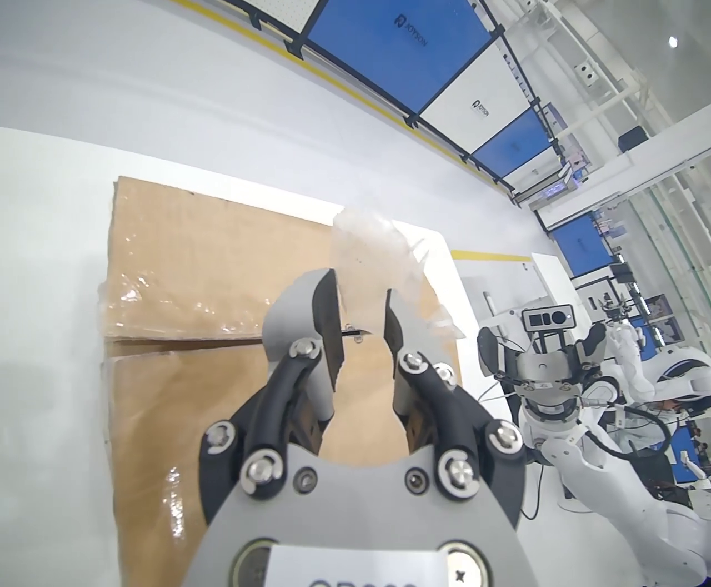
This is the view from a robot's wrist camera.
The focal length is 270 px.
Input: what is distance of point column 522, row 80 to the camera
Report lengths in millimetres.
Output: The depth is 2677 millimetres.
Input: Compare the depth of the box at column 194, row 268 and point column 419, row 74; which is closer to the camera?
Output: The box at column 194, row 268 is in front.
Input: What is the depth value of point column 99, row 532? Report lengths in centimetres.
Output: It's 19.7 centimetres away.
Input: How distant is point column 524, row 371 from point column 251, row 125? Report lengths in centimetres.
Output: ~160.3 centimetres
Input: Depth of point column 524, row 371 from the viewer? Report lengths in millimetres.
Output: 313 millimetres, roughly.
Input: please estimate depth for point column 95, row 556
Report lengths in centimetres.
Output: The camera is 18.8 centimetres from point column 95, row 556.
